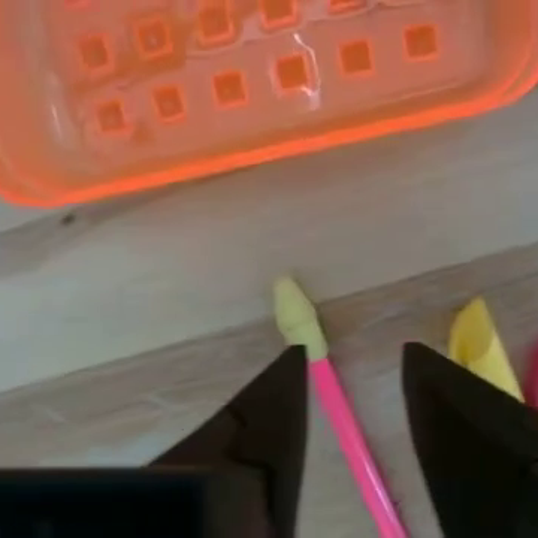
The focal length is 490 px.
Query: So is the pink pencil @ (295,311) left of the fingers, or right of them? Tell me briefly.
Result: Left, judging by the image.
Query: What's the forward offset of the pink pencil @ (295,311) from the fingertips along the tool axis? In centimeters, please. Tell me briefly.
Result: The pink pencil @ (295,311): 3.2 cm.
